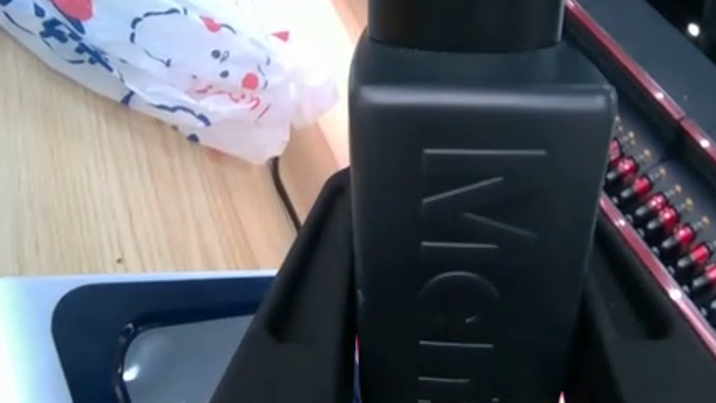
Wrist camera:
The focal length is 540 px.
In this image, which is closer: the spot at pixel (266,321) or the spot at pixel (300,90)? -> spot at pixel (266,321)
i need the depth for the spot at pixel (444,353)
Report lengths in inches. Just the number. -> 3.3
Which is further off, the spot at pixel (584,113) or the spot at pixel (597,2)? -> spot at pixel (597,2)
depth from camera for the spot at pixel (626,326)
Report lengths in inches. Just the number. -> 3.2
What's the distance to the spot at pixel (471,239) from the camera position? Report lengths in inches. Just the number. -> 2.9
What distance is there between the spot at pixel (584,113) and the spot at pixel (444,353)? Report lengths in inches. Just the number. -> 1.7
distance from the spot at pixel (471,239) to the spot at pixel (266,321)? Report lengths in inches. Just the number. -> 1.3
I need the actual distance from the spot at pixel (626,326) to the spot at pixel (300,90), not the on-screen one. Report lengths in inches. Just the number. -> 11.0
